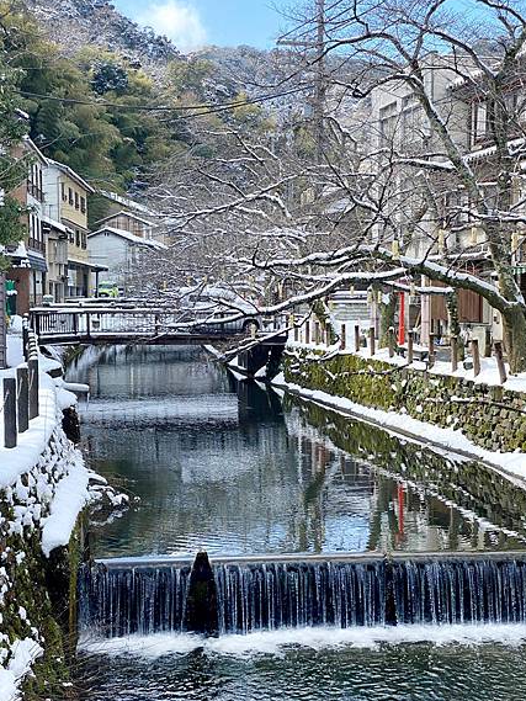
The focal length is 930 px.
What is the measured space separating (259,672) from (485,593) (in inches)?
133

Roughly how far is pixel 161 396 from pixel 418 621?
79.8ft

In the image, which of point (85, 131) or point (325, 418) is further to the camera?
point (85, 131)

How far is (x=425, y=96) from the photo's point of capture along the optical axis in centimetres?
1843

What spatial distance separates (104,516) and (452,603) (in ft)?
21.0

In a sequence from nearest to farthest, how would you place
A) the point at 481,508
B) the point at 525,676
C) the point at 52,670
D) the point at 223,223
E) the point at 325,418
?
the point at 52,670 → the point at 525,676 → the point at 481,508 → the point at 325,418 → the point at 223,223

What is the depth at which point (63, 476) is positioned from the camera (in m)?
13.7

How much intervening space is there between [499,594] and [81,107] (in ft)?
179

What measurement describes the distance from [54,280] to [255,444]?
3009cm

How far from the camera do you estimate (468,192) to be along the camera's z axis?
18463 mm

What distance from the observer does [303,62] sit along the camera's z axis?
18.7 m

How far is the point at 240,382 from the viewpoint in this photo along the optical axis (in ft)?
134

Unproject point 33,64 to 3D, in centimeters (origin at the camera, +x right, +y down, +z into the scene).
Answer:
(-1318, -1644, 5336)

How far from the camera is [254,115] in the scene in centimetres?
5602

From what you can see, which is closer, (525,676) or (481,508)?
(525,676)

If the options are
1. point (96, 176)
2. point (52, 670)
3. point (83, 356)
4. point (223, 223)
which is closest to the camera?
point (52, 670)

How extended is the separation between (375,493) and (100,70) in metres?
60.1

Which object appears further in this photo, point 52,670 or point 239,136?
point 239,136

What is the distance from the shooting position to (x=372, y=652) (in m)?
10.9

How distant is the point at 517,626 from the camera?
11776 millimetres

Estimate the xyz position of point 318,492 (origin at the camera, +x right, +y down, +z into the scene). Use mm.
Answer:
(1066, 2723, 17810)

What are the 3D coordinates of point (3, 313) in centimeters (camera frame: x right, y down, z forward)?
(-571, -81, 2037)

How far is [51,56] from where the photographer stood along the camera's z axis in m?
57.6
